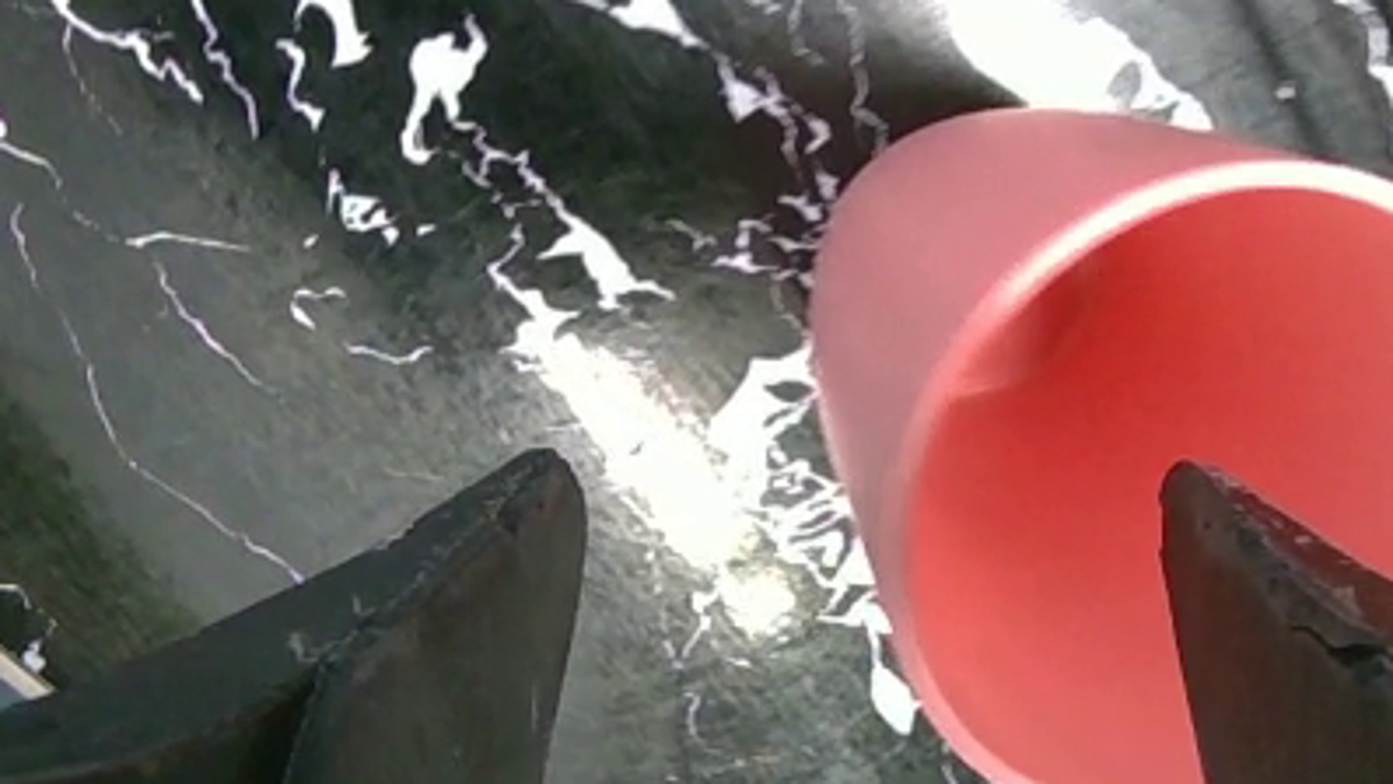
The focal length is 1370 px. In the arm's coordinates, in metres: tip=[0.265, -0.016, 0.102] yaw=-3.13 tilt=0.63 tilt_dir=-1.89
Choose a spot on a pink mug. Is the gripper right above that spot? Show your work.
Pink mug: at (1237, 313)
Where the gripper would land: (879, 494)
Gap right in the image ≈ 0.064 m
Gap up in the image ≈ 0.005 m
Image right, in the arm's axes = (cos(yaw), sin(yaw)) = (cos(-3.13), sin(-3.13)) = (-1.000, -0.012)
Image up, in the arm's axes = (-sin(yaw), cos(yaw)) = (0.012, -1.000)
Move = gap right × image right + gap up × image up = 0.064 × (-1.000, -0.012) + 0.005 × (0.012, -1.000) = (-0.064, -0.006) m
Target = tip + move = (0.265, -0.016) + (-0.064, -0.006) = (0.201, -0.022) m
Length of the move = √((-0.064)² + (-0.006)²) = 0.064 m
Lined up (within 0.02 m)? 0.064 ≥ 0.02, so no
